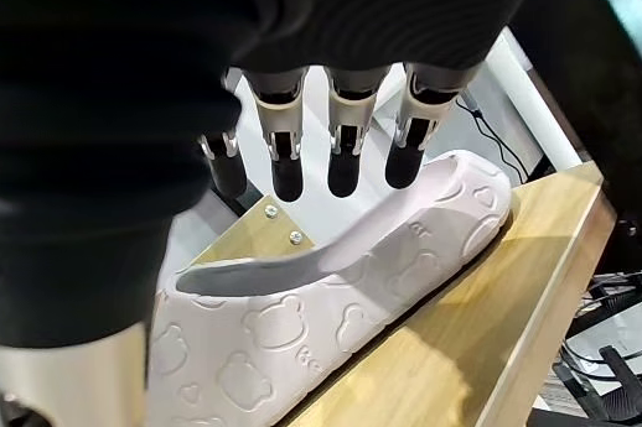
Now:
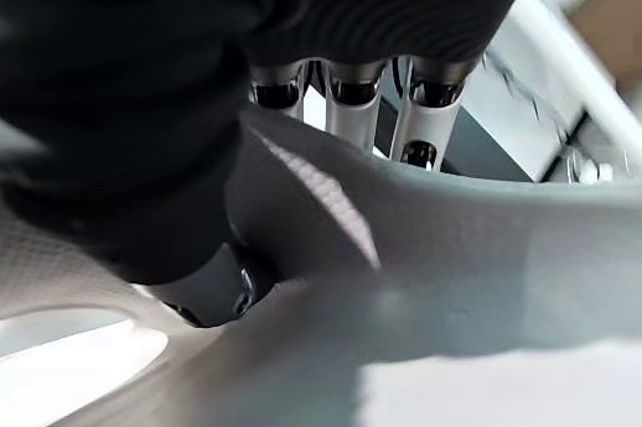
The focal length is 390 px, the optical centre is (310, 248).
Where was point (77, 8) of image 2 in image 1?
on the gripper
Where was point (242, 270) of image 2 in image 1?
on the gripper
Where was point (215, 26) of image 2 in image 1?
on the gripper
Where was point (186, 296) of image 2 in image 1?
on the gripper
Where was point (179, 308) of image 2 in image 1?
on the gripper
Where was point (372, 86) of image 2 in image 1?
on the gripper
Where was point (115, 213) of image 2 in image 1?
on the gripper
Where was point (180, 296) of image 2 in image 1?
on the gripper
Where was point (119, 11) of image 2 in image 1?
on the gripper
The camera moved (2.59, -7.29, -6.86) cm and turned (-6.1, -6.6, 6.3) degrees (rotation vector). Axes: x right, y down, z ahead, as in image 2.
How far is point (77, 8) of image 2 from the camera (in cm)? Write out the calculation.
In image 1: it moves with the camera, so can't triangulate
Depth ≈ 3.9 cm
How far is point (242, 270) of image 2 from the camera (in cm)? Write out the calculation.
In image 1: it moves with the camera, so can't triangulate
Depth ≈ 10.3 cm
